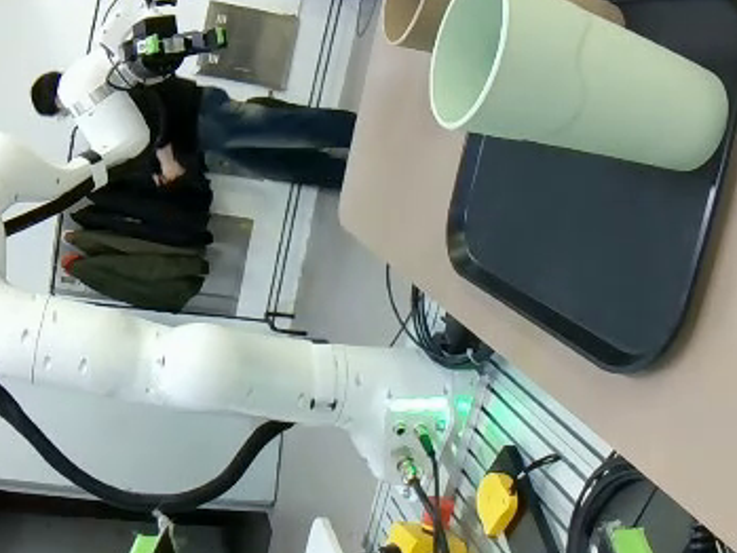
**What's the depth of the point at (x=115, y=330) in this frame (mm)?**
909 mm.

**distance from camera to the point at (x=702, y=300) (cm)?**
41.8 cm.

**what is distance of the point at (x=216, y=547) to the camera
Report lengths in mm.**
4931 mm.

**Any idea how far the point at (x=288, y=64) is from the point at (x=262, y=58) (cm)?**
15.0 cm.

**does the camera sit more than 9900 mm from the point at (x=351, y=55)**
No.

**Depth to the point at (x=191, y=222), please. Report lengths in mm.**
4022 mm.

